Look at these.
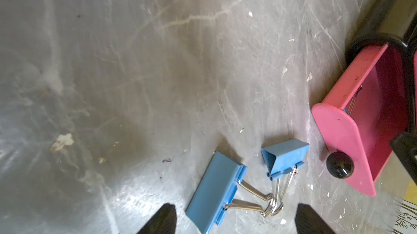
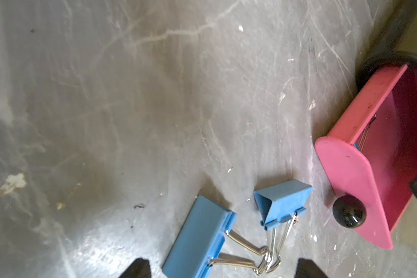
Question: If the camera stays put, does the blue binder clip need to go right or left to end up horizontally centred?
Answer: left

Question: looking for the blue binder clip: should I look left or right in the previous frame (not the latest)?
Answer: right

